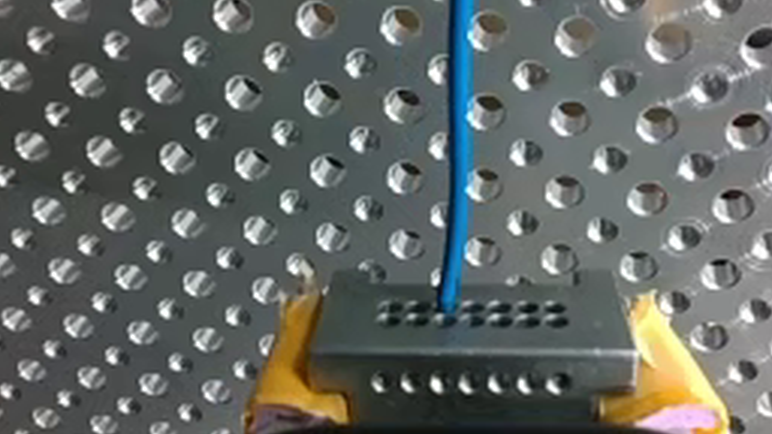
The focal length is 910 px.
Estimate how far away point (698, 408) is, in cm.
11.3
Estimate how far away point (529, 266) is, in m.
0.235
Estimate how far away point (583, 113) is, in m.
0.214
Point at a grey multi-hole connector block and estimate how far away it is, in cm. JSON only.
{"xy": [511, 363], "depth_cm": 11.2}
